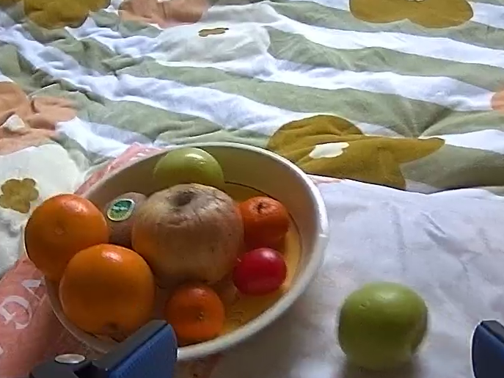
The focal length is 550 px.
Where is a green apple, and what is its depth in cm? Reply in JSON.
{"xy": [384, 316], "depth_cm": 29.4}
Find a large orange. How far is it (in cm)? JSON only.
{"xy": [66, 223], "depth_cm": 32.4}
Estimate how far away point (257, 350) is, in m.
0.332
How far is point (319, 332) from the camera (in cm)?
33.8
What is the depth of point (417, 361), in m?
0.317
